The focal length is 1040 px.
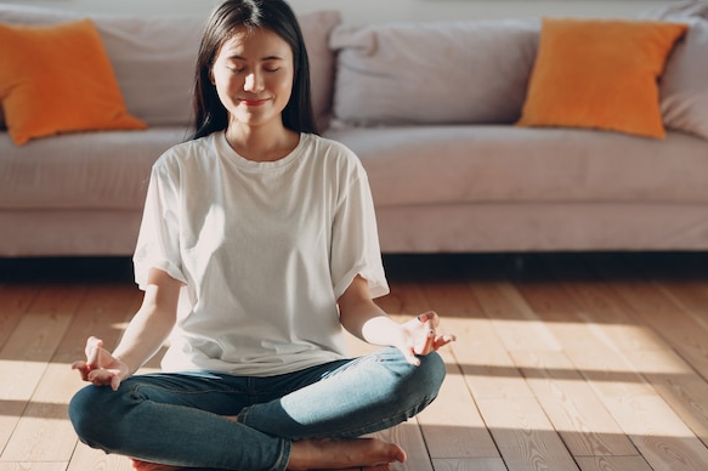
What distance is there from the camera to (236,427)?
1788 mm

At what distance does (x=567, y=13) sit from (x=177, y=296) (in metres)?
2.64

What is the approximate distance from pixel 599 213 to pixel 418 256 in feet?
2.22

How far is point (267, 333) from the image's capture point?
188cm

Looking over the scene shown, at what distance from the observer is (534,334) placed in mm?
2746

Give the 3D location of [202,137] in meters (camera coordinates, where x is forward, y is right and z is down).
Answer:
(2.00, -0.29, -0.19)

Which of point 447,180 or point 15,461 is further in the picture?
point 447,180

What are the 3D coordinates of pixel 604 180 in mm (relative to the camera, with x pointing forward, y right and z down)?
(3104, 747, -165)

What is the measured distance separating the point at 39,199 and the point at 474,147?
128 cm

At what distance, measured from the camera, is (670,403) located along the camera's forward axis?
2.27 metres

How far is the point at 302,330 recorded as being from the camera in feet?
6.26

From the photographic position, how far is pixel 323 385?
179 cm

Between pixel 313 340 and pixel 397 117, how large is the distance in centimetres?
168

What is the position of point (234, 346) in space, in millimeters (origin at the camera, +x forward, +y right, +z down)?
(1887, -216, 202)

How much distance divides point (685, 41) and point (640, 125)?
1.26 feet

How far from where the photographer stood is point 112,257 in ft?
11.5

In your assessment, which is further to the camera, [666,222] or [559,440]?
[666,222]

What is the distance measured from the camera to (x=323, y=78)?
3.57m

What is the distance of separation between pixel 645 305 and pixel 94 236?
5.32 ft

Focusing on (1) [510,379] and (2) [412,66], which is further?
(2) [412,66]

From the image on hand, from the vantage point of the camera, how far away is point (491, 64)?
11.5 ft

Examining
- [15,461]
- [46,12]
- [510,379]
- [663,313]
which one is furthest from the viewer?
[46,12]

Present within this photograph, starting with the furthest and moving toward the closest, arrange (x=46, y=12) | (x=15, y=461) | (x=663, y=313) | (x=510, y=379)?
(x=46, y=12), (x=663, y=313), (x=510, y=379), (x=15, y=461)
